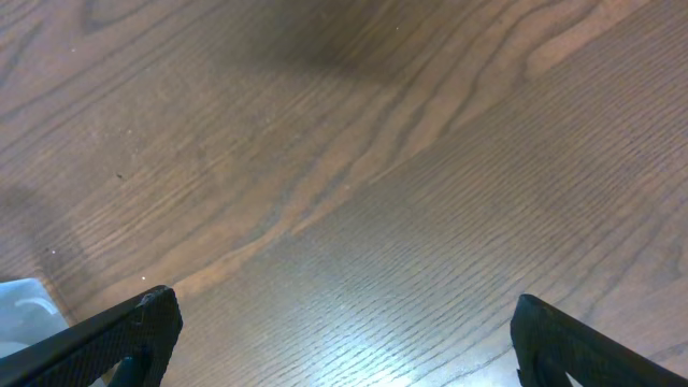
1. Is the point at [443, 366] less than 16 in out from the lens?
Yes.
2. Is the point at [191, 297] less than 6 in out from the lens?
No.
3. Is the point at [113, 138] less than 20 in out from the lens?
Yes.
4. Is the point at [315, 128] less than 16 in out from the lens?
Yes.
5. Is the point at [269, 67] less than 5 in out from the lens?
No.
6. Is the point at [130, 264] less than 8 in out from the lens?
No.
